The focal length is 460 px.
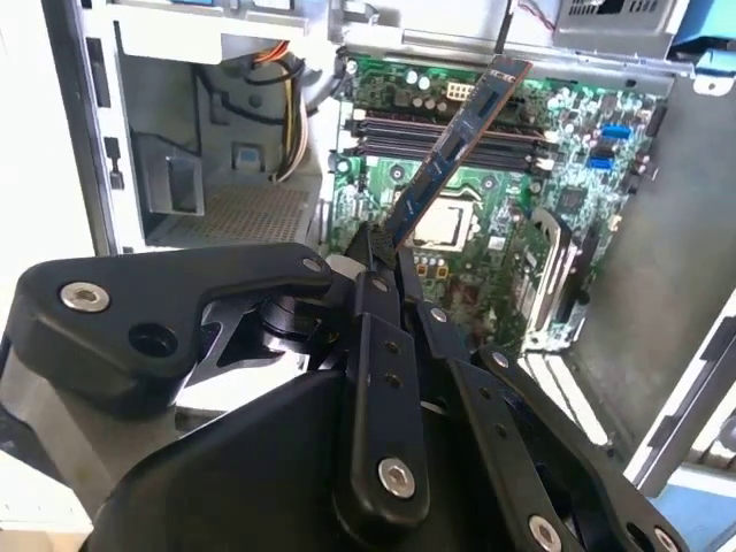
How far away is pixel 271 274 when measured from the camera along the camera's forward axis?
0.098m

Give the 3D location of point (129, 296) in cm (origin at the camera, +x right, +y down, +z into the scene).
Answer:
(-3.8, 0.3, 7.3)

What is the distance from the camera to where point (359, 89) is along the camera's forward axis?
333 mm

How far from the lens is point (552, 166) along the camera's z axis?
36.2cm

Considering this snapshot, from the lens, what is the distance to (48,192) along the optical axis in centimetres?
20.5

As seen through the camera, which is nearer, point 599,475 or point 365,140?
point 599,475

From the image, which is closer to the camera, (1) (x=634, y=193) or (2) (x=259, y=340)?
(2) (x=259, y=340)

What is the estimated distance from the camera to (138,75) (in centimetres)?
21.6

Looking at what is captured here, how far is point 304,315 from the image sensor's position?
107mm

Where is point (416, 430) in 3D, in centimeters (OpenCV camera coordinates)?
(0.8, 2.5, 7.3)

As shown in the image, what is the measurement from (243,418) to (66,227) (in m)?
0.196

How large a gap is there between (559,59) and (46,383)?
37.5 centimetres

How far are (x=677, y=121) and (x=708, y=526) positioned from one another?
1.714 ft

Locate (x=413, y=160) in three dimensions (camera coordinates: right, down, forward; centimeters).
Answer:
(3.7, -9.0, 35.7)

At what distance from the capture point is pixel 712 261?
289 millimetres

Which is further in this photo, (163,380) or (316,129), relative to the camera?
(316,129)

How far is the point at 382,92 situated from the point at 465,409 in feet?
0.974

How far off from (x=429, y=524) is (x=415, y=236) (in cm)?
32.8

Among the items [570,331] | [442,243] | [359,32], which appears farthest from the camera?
[570,331]

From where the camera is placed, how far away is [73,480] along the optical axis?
2.48 inches

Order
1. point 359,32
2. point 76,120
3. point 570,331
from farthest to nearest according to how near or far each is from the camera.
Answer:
point 570,331 → point 359,32 → point 76,120

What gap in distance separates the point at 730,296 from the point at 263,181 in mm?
311

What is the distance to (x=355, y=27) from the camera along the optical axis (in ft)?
1.043
